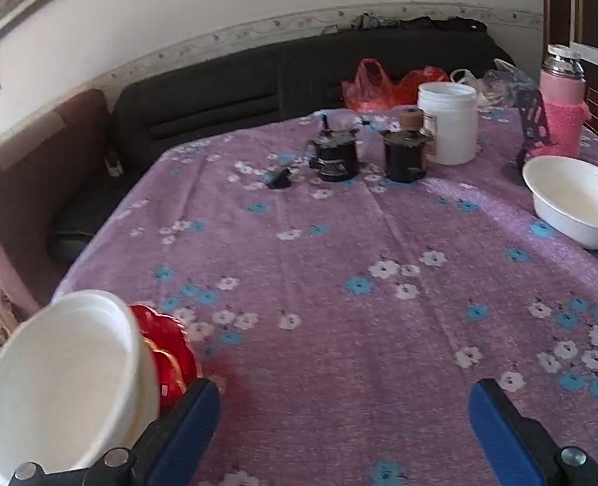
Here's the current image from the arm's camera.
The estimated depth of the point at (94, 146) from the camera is 150.4cm.
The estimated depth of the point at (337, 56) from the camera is 135.2cm.
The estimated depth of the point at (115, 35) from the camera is 144.9cm.
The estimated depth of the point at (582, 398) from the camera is 17.8cm.
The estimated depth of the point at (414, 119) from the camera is 41.0cm.
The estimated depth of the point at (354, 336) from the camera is 27.3cm.
